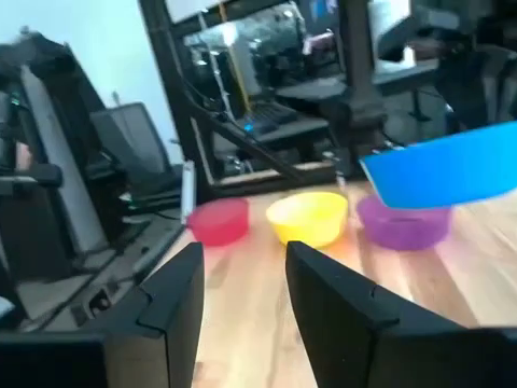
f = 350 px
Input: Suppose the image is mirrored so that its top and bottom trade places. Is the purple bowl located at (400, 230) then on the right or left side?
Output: Right
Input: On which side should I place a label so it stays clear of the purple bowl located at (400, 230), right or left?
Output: Left
